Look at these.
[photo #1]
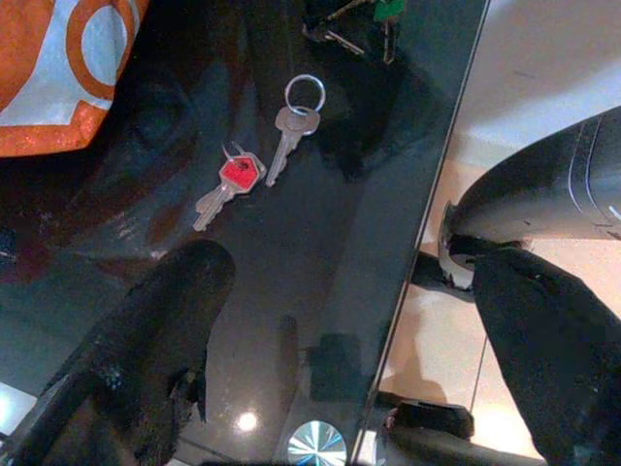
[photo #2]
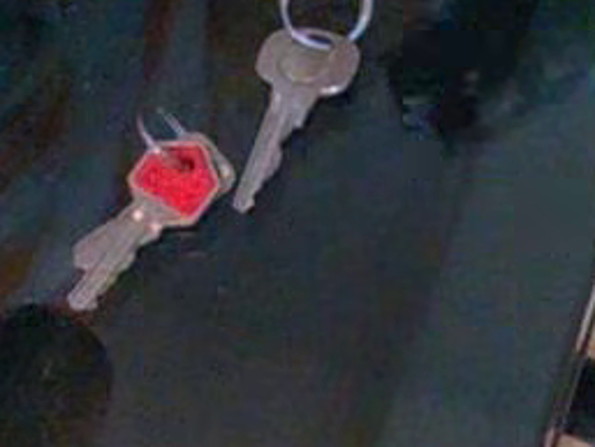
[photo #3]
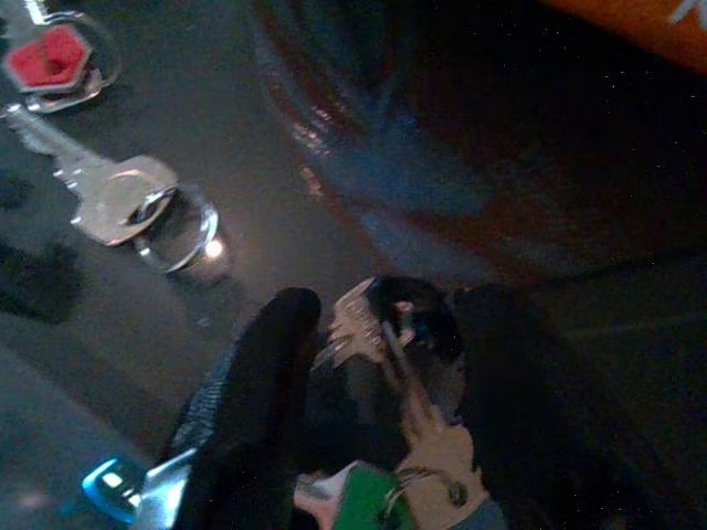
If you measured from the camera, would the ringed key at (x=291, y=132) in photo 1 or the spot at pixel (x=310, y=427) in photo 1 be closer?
the spot at pixel (x=310, y=427) in photo 1

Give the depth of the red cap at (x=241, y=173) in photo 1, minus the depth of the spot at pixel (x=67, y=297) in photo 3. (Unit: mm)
115 mm

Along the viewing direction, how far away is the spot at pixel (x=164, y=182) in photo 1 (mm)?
about 248 mm

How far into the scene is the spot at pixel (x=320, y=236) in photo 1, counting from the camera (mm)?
about 238 mm

